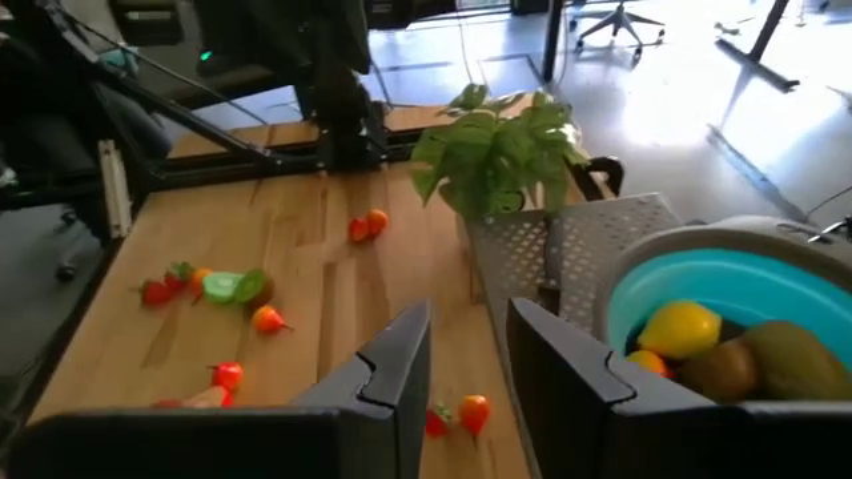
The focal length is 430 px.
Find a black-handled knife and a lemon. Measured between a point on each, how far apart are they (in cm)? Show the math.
Black-handled knife: at (551, 286), depth ≈ 37.8 cm
Lemon: at (679, 334), depth ≈ 30.6 cm
Gap across the image ≈ 7.7 cm
Depth gap = 37.8 - 30.6 = 7.2 cm
Straight-line distance = √(gap across the image² + depth gap²) = √(7.7² + 7.2²) = 10.5 cm
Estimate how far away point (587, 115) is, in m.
2.418
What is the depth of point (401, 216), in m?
0.671
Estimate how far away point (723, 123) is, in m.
2.285
